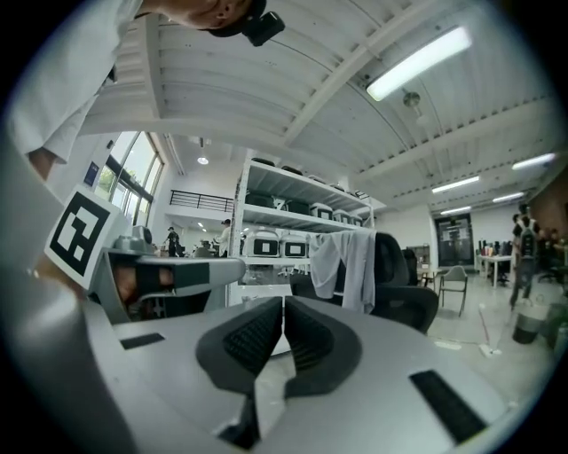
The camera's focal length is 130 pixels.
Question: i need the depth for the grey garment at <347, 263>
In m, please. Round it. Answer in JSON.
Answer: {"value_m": 0.31}

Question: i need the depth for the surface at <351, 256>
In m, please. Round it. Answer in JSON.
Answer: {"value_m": 0.31}

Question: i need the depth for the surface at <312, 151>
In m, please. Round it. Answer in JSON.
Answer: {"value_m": 2.21}

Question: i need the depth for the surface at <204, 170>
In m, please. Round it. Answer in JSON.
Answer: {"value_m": 6.12}

